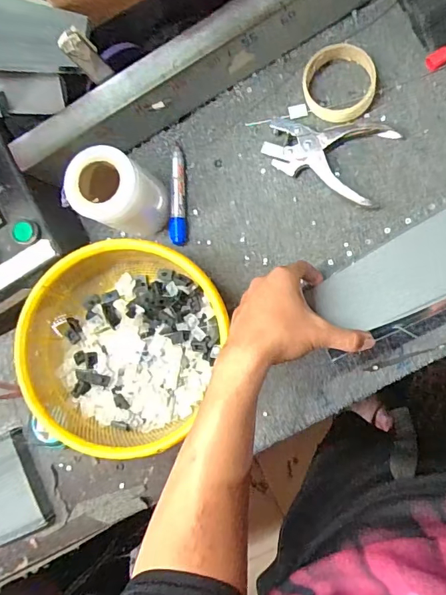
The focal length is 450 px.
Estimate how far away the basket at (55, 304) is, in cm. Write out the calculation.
Edge pixels: (121, 239), (121, 460)
Physical size across the line of sight ~ 25.4 cm
Apparent size = 460 - 239 = 221 px
Depth = focal length * physical size / apparent size = 450 * 25.4 / 221 = 51.7 cm
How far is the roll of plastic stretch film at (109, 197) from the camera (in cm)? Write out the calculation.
Edge pixels: (66, 169), (169, 212)
Physical size across the line of sight ~ 12.8 cm
Apparent size = sqrt((169 - 66)**2 + (212 - 169)**2) = 112 px
Depth = focal length * physical size / apparent size = 450 * 12.8 / 112 = 51.4 cm
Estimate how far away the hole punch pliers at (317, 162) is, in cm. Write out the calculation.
Edge pixels: (261, 152), (401, 135)
Physical size across the line of sight ~ 17.0 cm
Apparent size = sqrt((401 - 261)**2 + (152 - 135)**2) = 141 px
Depth = focal length * physical size / apparent size = 450 * 17.0 / 141 = 54.3 cm
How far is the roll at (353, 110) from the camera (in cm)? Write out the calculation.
Edge pixels: (339, 43), (339, 124)
Physical size across the line of sight ~ 9.7 cm
Apparent size = 124 - 43 = 81 px
Depth = focal length * physical size / apparent size = 450 * 9.7 / 81 = 53.9 cm
